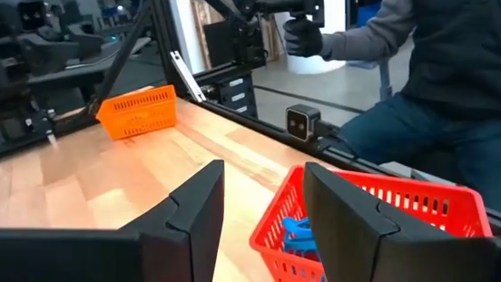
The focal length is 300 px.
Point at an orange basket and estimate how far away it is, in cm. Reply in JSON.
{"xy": [135, 113], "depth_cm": 54.2}
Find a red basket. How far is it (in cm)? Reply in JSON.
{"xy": [446, 205], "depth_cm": 24.4}
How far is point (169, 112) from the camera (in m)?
0.56
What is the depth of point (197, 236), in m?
0.07
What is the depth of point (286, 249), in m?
0.25
